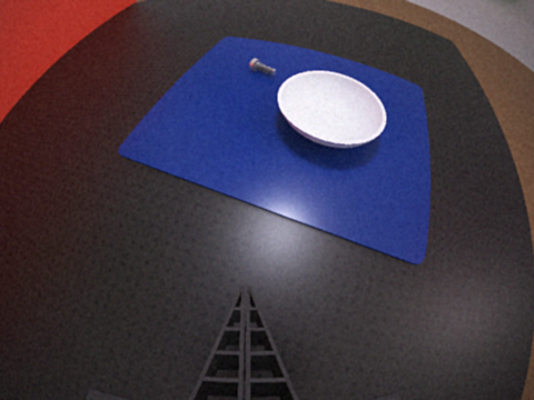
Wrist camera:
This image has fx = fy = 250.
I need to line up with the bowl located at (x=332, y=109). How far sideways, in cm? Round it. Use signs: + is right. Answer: +9
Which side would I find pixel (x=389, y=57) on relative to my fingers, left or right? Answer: right
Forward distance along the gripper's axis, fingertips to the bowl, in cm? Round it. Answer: 16
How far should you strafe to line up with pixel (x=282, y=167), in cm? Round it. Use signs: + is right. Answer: +3
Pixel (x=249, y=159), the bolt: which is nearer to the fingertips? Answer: pixel (x=249, y=159)
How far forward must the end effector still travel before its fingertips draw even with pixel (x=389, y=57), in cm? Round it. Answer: 28
